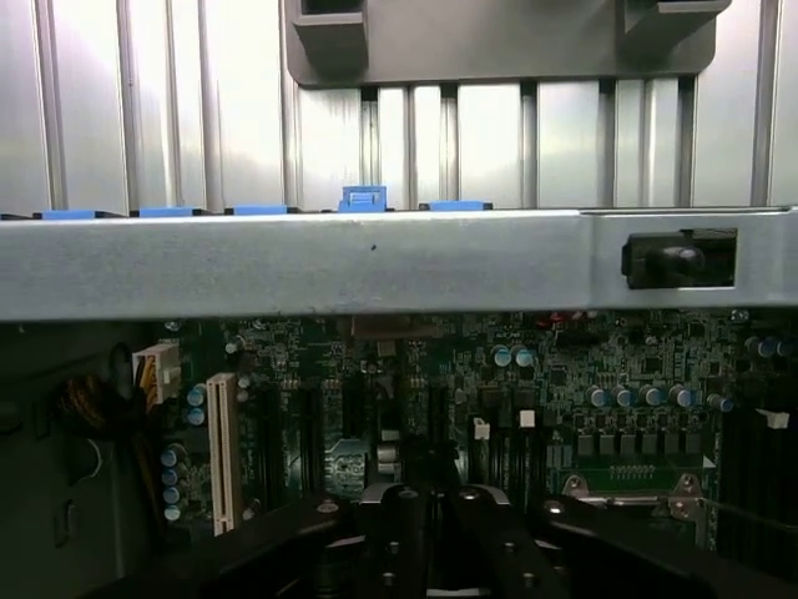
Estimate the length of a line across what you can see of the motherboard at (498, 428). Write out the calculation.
True size ≈ 27.5 cm
Edge pixels: (162, 428), (722, 428)
Size in the image = 722 - 162 = 560 px
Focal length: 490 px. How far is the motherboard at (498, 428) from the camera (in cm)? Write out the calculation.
Depth = focal length × true size / size in the image = 490 × 27.5 / 560 = 24.1 cm
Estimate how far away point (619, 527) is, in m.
0.093
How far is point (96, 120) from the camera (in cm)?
24.3
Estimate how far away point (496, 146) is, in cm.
24.7
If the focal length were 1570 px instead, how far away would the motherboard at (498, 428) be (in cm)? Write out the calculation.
Depth = focal length × true size / size in the image = 1570 × 27.5 / 560 = 77.1 cm
